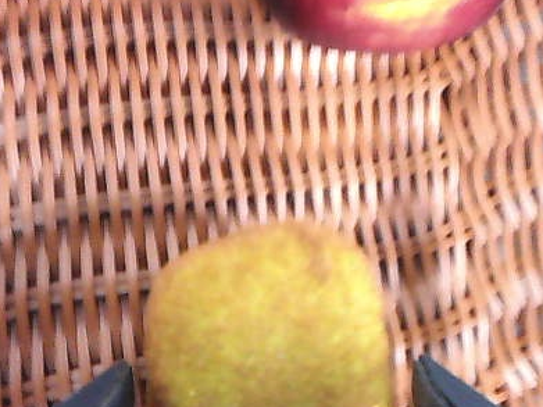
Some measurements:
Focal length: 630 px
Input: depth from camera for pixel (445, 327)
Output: 0.173 m.
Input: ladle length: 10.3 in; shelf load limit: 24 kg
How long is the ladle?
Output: 10.3 in
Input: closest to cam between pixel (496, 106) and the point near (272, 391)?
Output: The point near (272, 391).
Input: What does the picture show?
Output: A blurry close-up of a yellow-green, rounded fruit-like object on a woven wicker surface, with part of a shiny dark red object at the top and dark gripper tips at the bottom.
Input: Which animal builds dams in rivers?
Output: Beavers build dams in rivers.
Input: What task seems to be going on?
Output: Picking up a yellowish fruit-like object
